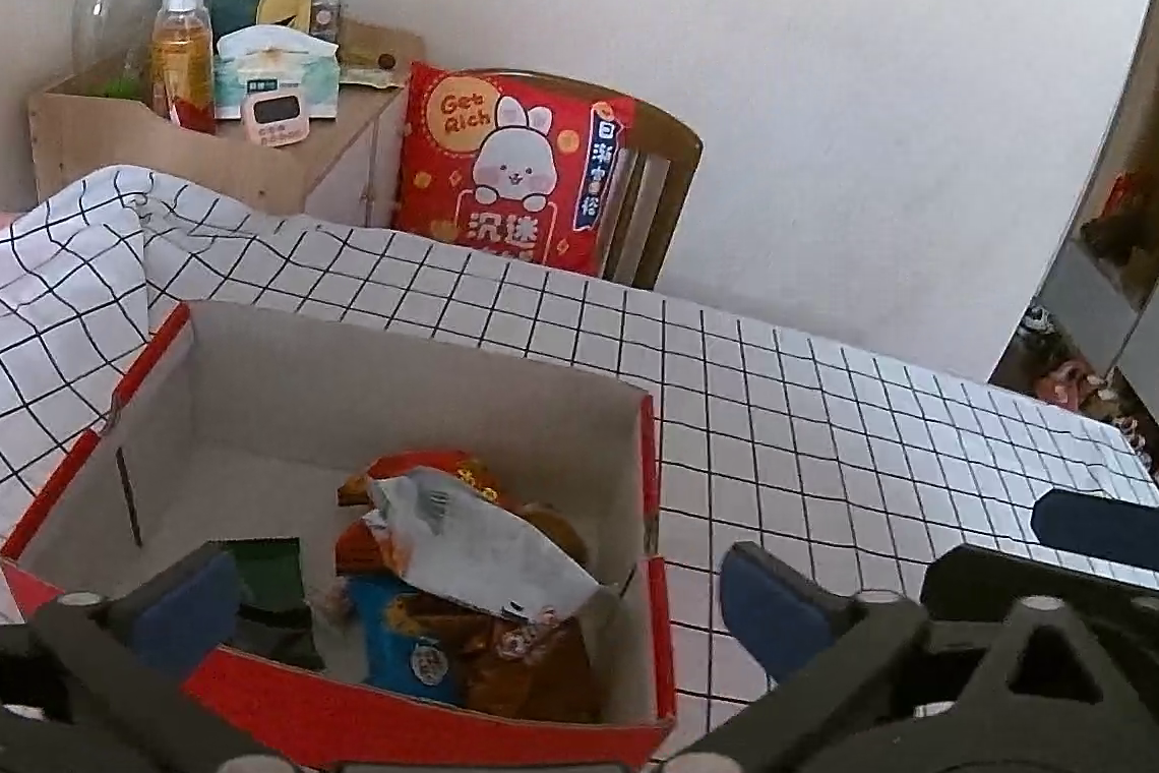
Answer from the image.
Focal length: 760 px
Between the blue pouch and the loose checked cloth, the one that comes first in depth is the blue pouch.
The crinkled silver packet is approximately 5.0 centimetres in width.
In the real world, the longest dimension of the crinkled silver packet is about 10.7 centimetres.
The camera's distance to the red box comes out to 25.8 centimetres.
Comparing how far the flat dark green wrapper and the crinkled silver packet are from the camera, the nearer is the crinkled silver packet.
